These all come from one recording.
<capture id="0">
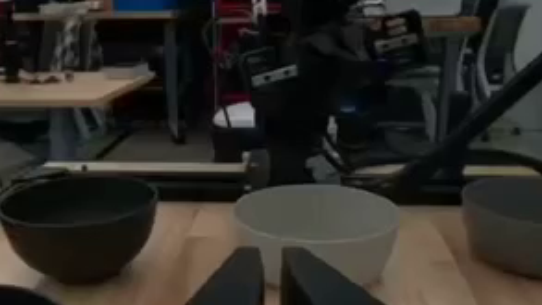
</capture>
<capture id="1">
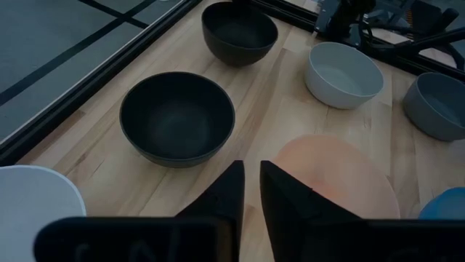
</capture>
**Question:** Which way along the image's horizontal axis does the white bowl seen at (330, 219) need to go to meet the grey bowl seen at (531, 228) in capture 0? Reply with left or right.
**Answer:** right

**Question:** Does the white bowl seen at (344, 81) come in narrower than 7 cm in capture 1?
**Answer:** No

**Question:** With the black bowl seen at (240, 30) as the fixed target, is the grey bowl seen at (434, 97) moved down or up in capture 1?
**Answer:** up

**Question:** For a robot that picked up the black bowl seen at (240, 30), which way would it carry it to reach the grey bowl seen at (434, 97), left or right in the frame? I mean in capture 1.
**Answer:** right

